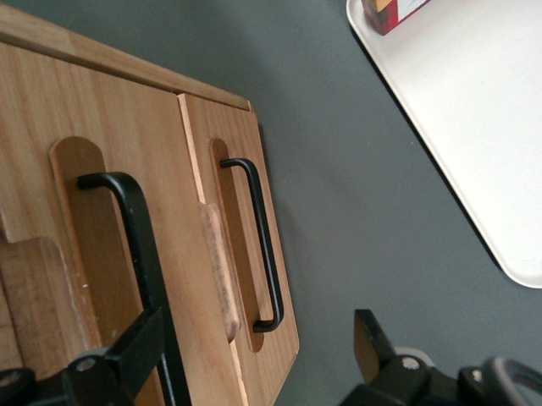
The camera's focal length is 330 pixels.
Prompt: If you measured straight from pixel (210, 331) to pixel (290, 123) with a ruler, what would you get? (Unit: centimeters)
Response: 26.4 centimeters

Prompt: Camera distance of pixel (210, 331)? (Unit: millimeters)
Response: 263 millimeters

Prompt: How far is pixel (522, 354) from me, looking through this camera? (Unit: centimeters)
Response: 36.2 centimeters

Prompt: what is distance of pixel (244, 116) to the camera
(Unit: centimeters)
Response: 37.6 centimeters

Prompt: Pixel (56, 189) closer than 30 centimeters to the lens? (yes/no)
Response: yes

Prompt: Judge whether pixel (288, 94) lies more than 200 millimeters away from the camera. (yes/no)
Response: yes

